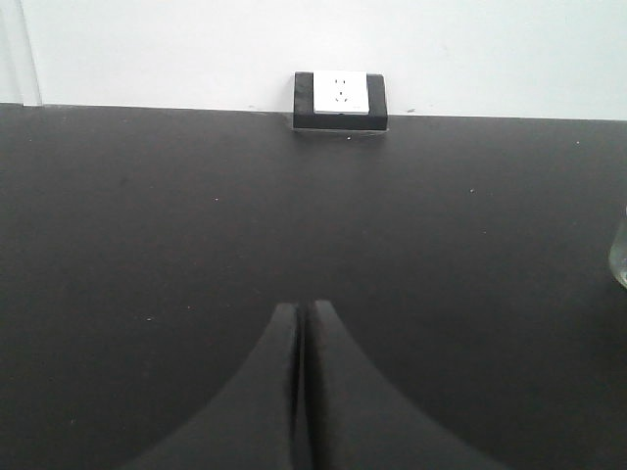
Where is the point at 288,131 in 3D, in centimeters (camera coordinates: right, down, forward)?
(-2.2, -12.3, 72.4)

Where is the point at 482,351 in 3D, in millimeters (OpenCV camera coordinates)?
(123, 94, 334)

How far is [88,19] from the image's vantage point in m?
0.738

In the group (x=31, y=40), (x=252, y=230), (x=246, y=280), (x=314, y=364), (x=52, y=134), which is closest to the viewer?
(x=314, y=364)

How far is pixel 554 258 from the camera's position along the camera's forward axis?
0.445m

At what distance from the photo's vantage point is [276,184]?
55.5cm

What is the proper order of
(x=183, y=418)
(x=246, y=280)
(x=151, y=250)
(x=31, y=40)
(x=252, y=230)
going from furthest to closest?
(x=31, y=40) > (x=252, y=230) > (x=151, y=250) > (x=246, y=280) > (x=183, y=418)

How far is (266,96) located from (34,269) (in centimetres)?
51.5

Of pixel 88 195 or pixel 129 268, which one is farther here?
pixel 88 195

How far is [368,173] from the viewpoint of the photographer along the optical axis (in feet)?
1.958

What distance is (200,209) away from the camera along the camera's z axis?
493 mm

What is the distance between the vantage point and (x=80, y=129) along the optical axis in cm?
67.7

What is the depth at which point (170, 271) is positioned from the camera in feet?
1.291

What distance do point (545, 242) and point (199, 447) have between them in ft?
1.565

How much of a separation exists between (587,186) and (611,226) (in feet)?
0.344

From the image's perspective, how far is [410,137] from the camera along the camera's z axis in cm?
72.6

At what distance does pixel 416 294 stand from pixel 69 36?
669 millimetres

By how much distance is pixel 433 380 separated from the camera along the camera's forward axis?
30.8 centimetres

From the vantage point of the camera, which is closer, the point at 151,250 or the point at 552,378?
the point at 552,378

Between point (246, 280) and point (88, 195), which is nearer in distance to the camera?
point (246, 280)

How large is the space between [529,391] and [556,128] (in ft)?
2.005

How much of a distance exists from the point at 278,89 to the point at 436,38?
0.265 metres

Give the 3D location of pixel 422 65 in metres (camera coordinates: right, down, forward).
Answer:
(0.196, -0.244, 0.797)
